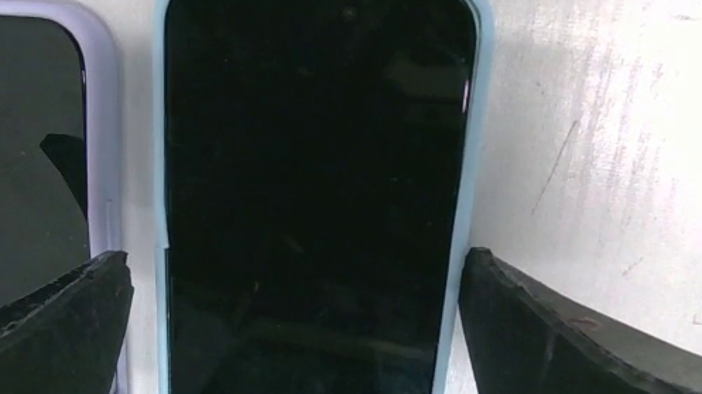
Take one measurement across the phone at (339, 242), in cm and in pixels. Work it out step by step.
Actual span ≈ 7.3 cm
Edge pixels: (160, 237), (466, 246)
Span in the image = √((466 − 160)² + (246 − 237)²) = 306 px
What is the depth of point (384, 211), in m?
0.139
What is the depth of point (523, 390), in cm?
10.6
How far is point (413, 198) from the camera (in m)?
0.138
